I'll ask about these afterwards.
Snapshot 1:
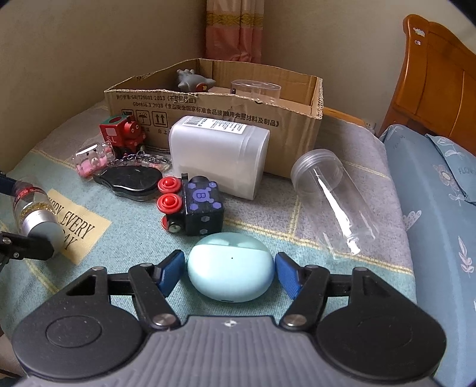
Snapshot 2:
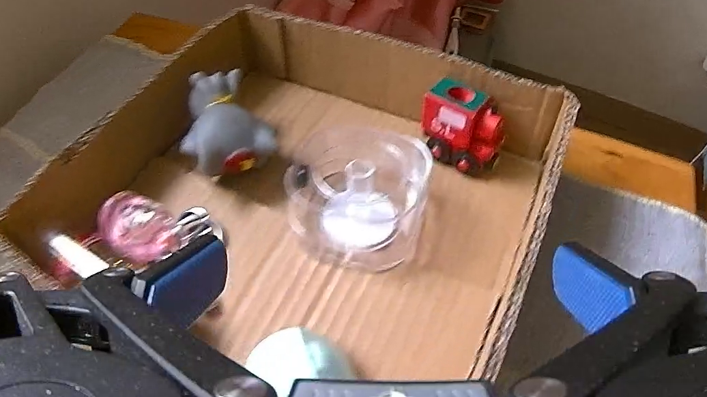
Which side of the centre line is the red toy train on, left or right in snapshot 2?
right
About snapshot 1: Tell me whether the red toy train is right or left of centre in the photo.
left
